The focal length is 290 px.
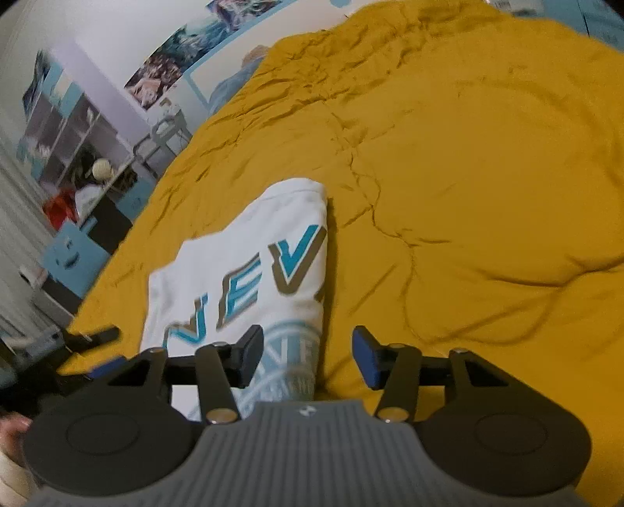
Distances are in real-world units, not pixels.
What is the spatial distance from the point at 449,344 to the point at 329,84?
2.938ft

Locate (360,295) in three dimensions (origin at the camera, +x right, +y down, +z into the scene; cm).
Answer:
(4.0, 2.5, 21.8)

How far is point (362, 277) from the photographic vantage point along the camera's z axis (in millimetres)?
229

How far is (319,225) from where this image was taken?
0.25 metres

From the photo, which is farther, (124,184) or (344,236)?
(124,184)

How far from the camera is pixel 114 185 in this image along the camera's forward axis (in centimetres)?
167.1

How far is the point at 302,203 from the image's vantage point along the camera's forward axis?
11.01 inches

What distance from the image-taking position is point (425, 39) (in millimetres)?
629

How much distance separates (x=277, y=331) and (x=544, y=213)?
212mm

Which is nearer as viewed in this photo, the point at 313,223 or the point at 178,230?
the point at 313,223

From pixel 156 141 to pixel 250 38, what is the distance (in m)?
0.82

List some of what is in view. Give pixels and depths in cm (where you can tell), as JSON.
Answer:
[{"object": "bedspread", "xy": [487, 175], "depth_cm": 21.3}, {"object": "shirt", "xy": [242, 254]}]

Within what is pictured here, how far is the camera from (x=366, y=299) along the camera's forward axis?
213 millimetres

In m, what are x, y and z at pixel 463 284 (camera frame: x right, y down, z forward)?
(0.102, 0.014, 0.173)

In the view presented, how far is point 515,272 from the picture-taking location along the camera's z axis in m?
0.15

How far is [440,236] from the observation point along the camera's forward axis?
0.21 metres

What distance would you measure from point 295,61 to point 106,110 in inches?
55.81

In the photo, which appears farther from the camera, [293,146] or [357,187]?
[293,146]
